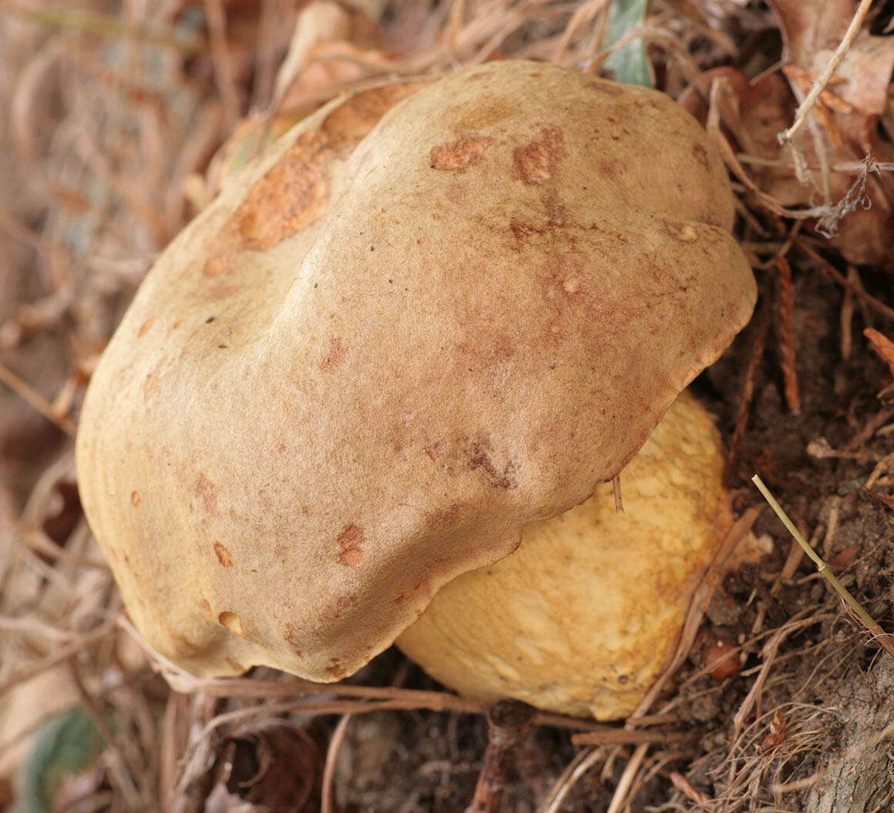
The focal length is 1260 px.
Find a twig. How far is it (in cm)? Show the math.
Location: (748, 383)
Edge pixels: (730, 468), (766, 306)
Span in the image = √((766 - 730)² + (468 - 306)²) = 166 px
Actual span ≈ 2.4 cm
Depth = focal length × actual span / span in the image = 1260 × 2.4 / 166 = 18.2 cm
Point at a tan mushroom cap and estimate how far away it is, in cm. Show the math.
Location: (400, 357)
Edge pixels: (121, 588), (689, 121)
Span in the image = √((689 - 121)² + (588 - 121)²) = 735 px
Actual span ≈ 9.0 cm
Depth = focal length × actual span / span in the image = 1260 × 9.0 / 735 = 15.4 cm
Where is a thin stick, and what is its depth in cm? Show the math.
Location: (788, 334)
Edge pixels: (783, 257), (794, 414)
Span in the image = √((794 - 783)² + (414 - 257)²) = 157 px
Actual span ≈ 2.3 cm
Depth = focal length × actual span / span in the image = 1260 × 2.3 / 157 = 18.5 cm
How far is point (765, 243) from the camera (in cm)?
18.8
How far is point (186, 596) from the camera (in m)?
0.167
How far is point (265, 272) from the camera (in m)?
0.175
